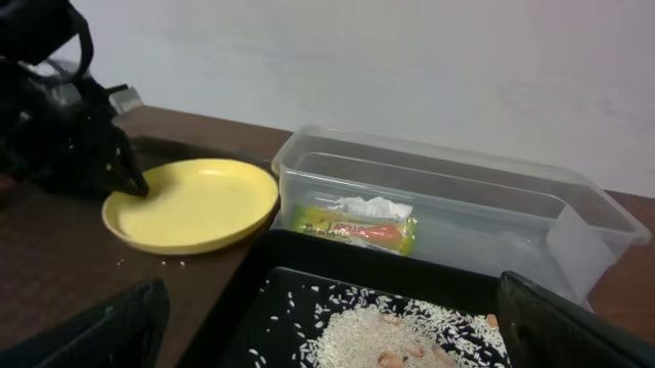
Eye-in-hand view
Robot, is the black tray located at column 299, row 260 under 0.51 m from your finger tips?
yes
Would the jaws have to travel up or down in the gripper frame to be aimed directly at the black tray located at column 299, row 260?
down
